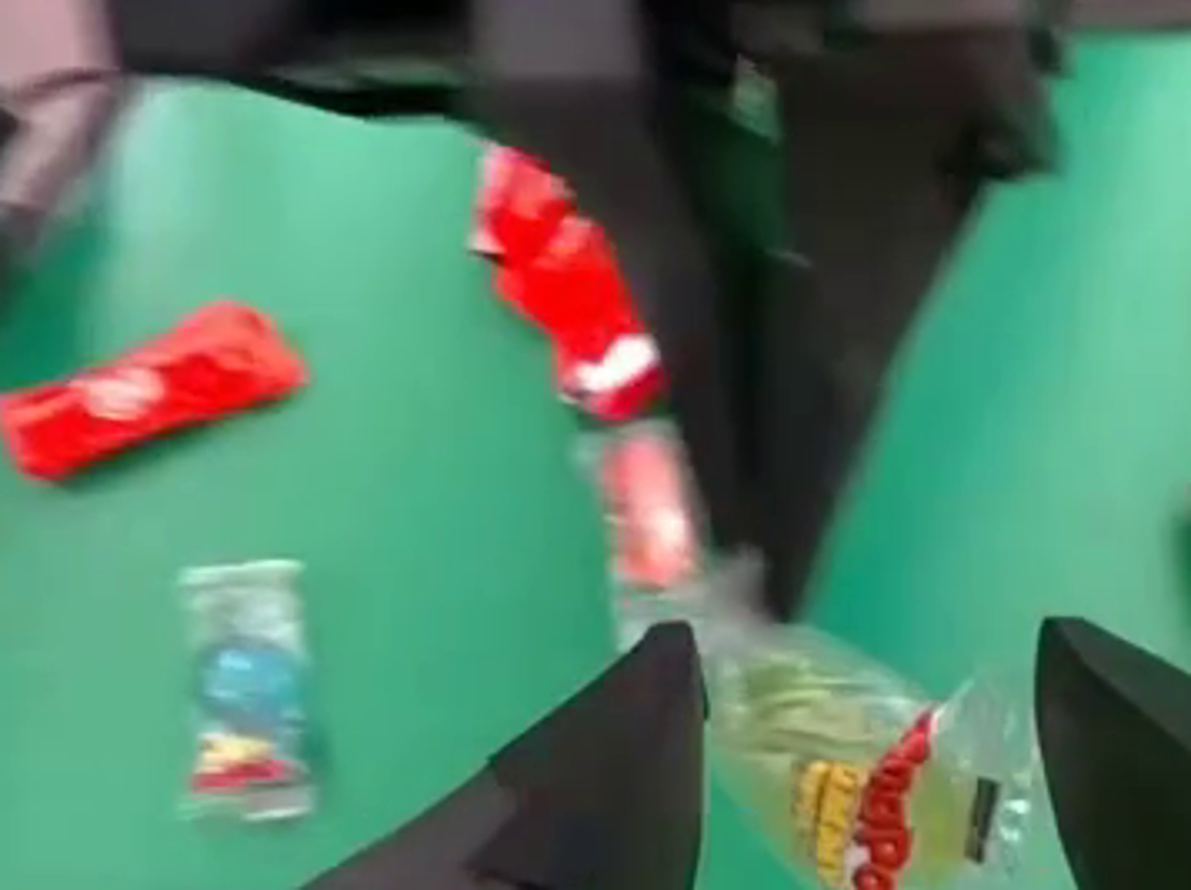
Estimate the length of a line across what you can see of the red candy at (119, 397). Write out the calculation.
Real size ≈ 8.6 cm
Edges: (4, 440), (279, 338)
Size in the image = √((279 - 4)² + (440 - 338)²) = 293 px
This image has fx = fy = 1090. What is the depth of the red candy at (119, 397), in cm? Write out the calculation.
Depth = focal length × real size / size in the image = 1090 × 8.6 / 293 = 32.0 cm
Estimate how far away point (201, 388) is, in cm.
33.5
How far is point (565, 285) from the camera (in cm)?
34.1
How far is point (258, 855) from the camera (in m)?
0.286
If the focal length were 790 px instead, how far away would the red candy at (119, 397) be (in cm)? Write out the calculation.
Depth = focal length × real size / size in the image = 790 × 8.6 / 293 = 23.2 cm
